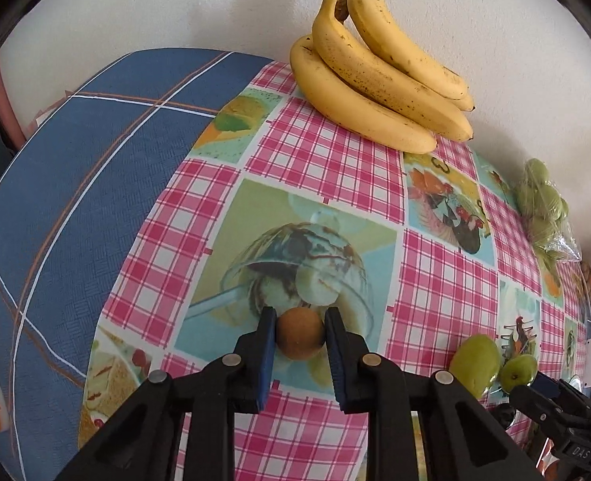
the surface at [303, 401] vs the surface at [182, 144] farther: surface at [182, 144]
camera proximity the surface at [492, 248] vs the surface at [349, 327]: surface at [349, 327]
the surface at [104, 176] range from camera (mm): 144
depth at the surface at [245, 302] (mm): 128
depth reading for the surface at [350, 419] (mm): 108
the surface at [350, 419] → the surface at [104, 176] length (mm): 241
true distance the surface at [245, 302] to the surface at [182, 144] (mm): 133
